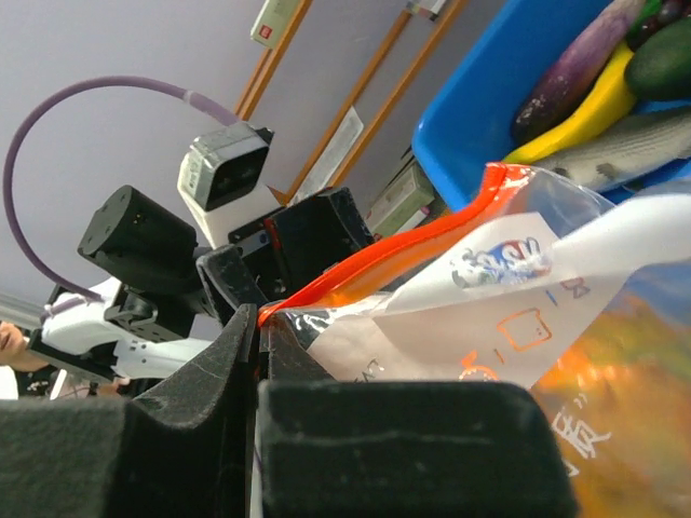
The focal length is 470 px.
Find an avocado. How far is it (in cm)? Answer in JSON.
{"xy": [677, 69], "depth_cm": 35.4}
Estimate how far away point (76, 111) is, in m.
0.692
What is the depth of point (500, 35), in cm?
46.1
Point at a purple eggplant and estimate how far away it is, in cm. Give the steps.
Pixel: (563, 86)
Endpoints: (560, 57), (593, 81)
Span in the image = √((593 - 560)² + (81 - 57)²) = 41 px
True span ≈ 3.8 cm
Depth = focal length · true span / span in the image = 470 · 3.8 / 41 = 43.6 cm
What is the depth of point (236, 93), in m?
0.705
